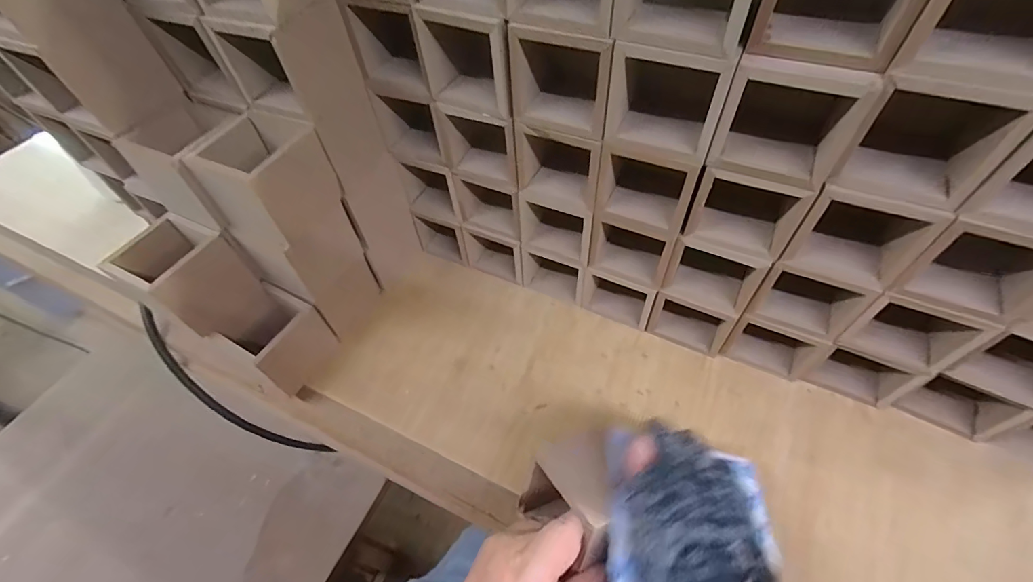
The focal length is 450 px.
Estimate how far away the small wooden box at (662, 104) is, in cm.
26.8
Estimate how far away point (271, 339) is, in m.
0.36
